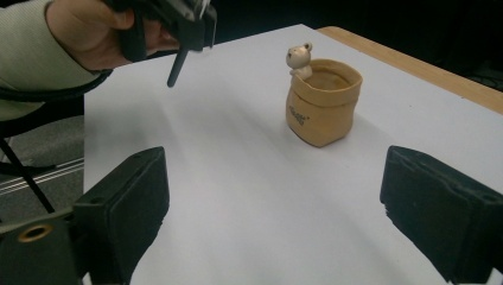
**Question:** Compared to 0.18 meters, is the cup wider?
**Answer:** no

